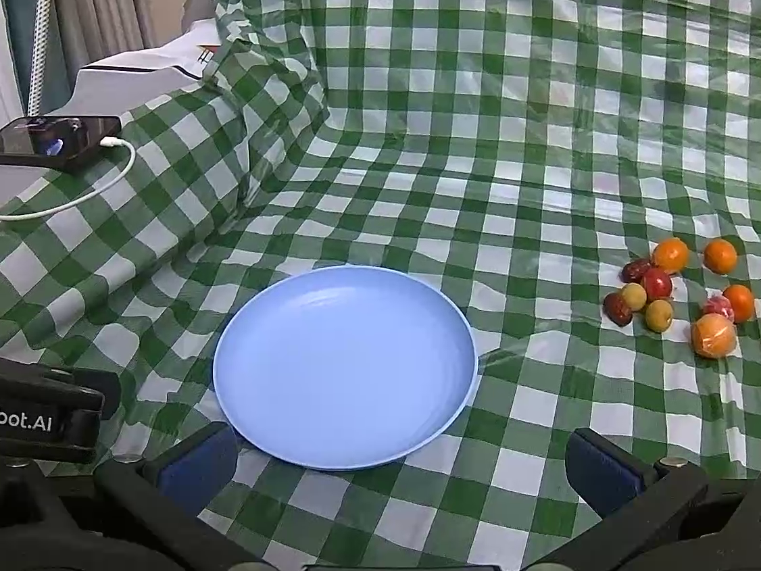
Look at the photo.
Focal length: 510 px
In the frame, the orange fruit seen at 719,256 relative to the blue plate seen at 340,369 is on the right.
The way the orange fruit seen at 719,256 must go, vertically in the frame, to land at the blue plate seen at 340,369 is down.
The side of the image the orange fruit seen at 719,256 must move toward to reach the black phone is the left.
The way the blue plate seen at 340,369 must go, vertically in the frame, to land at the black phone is up.
